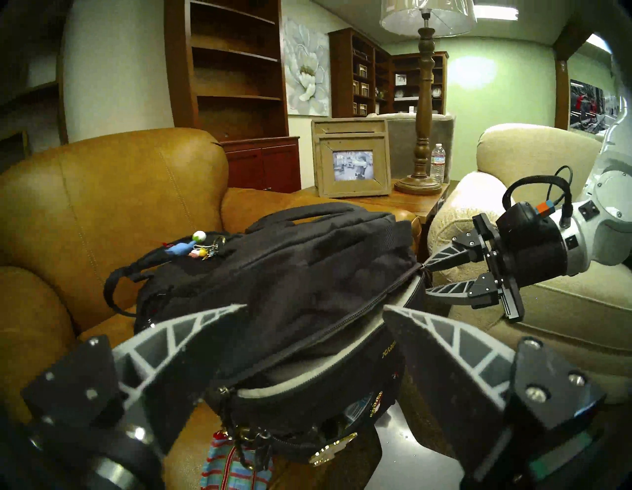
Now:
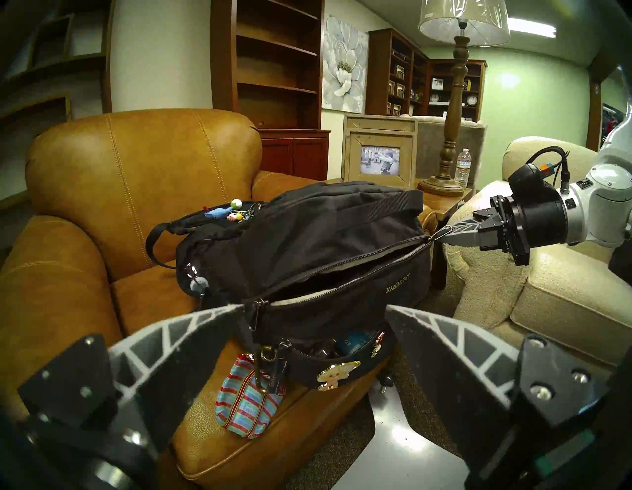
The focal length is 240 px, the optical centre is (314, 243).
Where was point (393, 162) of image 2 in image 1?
[367, 166]
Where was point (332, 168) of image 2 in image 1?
[305, 176]
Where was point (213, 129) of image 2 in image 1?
[171, 151]
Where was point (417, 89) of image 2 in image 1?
[381, 87]
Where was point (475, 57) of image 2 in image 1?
[437, 49]
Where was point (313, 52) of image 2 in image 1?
[274, 58]
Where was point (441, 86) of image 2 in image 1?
[404, 81]
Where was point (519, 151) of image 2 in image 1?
[493, 141]
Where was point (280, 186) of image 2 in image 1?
[251, 205]
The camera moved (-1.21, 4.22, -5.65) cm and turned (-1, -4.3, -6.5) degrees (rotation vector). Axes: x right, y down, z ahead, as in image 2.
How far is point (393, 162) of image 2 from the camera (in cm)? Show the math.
Match in image 1: (367, 166)
Lens distortion: small
With the camera's turn undone = (367, 166) rotated by (1, 4.3, 6.5) degrees = (395, 167)
Disparity in y = 167 - 162 = 5 px, too small to triangulate
Depth: about 98.5 cm
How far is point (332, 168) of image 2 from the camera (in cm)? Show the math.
Match in image 1: (305, 176)
Lens distortion: small
With the camera's turn undone = (305, 176) rotated by (1, 4.3, 6.5) degrees = (331, 172)
Disparity in y = 172 - 168 = 4 px, too small to triangulate
Depth: about 289.6 cm
